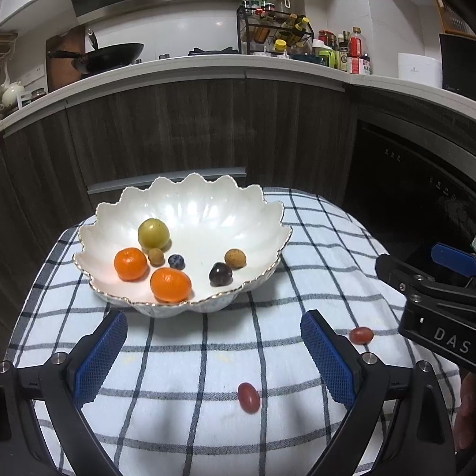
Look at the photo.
Input: Which is closer: the green round fruit, the checked cloth?
Output: The checked cloth is closer.
Input: Looking at the picture, what's the actual width of the dark grape? Report lengths in centimeters.
Output: Looks like 2.7 cm.
Input: What's the distance from my viewpoint to the blueberry? Report lengths in centimeters.
Output: Its depth is about 29.1 cm.
Input: How far off is the green round fruit located at [153, 233] from the blueberry located at [176, 261]? Report lengths in centimeters.
Output: ~5.3 cm
Input: what is distance between the white scalloped bowl located at [246, 216] and the dark grape located at [220, 274]
Report lengths in centimeters.
Output: Roughly 12.7 cm in a straight line.
Input: As seen in the photo, which lies farther from the camera: the dark grape or the white scalloped bowl?
Output: the white scalloped bowl
